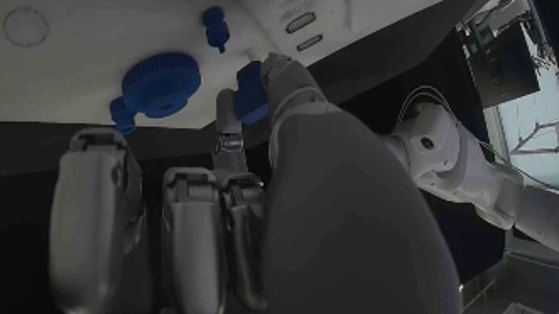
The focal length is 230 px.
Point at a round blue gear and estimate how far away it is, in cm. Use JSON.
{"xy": [162, 85], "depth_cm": 14.2}
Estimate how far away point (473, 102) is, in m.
1.091
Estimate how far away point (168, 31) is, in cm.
12.1
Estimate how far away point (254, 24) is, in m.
0.154
